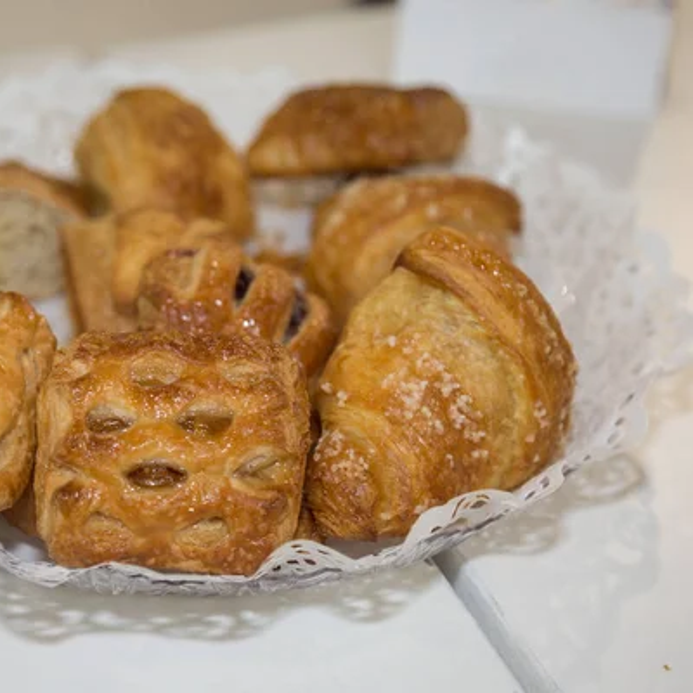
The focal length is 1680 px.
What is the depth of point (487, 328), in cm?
44.3
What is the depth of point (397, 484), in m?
0.432
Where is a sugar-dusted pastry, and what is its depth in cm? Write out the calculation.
Location: (439, 388)
Edges: (335, 534), (518, 271)
Size in the image = √((518 − 335)² + (534 − 271)²) = 320 px
Actual size ≈ 8.5 cm
Depth = focal length × actual size / size in the image = 1680 × 8.5 / 320 = 44.6 cm
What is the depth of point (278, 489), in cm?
42.0
